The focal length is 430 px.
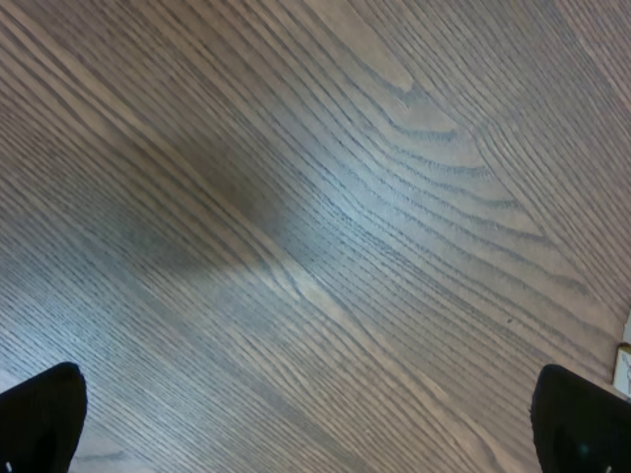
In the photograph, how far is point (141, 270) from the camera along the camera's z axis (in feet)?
0.790

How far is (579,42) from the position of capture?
0.259 meters

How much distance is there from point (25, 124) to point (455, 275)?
0.261 meters

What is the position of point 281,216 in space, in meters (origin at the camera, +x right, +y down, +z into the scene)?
(-0.020, -0.012, 0.248)

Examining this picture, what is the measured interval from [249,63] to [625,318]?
305mm

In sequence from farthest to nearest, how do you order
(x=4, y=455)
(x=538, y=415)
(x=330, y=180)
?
1. (x=330, y=180)
2. (x=538, y=415)
3. (x=4, y=455)

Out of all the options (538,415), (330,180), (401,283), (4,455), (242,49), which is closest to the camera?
(4,455)

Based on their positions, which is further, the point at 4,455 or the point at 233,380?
the point at 233,380

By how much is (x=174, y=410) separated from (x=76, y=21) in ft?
0.739

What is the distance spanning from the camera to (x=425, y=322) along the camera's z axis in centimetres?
27.8

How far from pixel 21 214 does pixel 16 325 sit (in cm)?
6.4

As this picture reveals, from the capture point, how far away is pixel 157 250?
240 mm

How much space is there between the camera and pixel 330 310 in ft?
0.871

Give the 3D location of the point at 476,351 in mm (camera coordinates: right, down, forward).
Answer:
(108, 77, 289)

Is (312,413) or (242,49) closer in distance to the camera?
(242,49)

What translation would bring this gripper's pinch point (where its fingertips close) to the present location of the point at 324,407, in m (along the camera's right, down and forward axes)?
(0.009, 0.078, 0.183)

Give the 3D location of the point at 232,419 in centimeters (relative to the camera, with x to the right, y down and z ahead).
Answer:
(-5.3, 11.7, 26.9)

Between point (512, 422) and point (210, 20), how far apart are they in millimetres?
326

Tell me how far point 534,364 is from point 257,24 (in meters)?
0.283

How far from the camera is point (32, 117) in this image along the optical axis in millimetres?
216

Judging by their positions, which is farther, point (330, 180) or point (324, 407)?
point (324, 407)

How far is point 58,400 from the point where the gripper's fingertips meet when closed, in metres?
0.048

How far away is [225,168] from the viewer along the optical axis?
0.779 ft

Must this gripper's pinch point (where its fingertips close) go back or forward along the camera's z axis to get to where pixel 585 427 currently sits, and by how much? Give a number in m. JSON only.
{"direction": "back", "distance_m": 0.021}

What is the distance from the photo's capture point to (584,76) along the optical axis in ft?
0.865

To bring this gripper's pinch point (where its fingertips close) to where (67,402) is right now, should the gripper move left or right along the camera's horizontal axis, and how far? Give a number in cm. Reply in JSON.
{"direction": "left", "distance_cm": 4.5}

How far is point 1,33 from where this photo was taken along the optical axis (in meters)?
0.206
